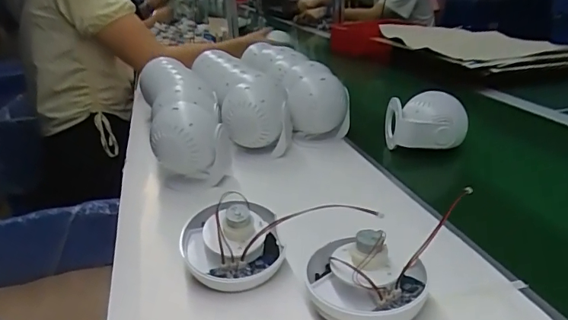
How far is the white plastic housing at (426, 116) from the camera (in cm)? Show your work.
Edge pixels: (384, 121), (468, 121)
Real size ≈ 14.1 cm
Size in the image = 468 − 384 = 84 px
Focal length ≈ 450 px
Distance from the camera = focal length × real size ÷ size in the image = 450 × 14.1 ÷ 84 = 75.5 cm
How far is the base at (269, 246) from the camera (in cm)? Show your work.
Edge pixels: (179, 246), (284, 246)
Real size ≈ 11.0 cm
Size in the image = 284 − 179 = 105 px
Distance from the camera = focal length × real size ÷ size in the image = 450 × 11.0 ÷ 105 = 47.1 cm
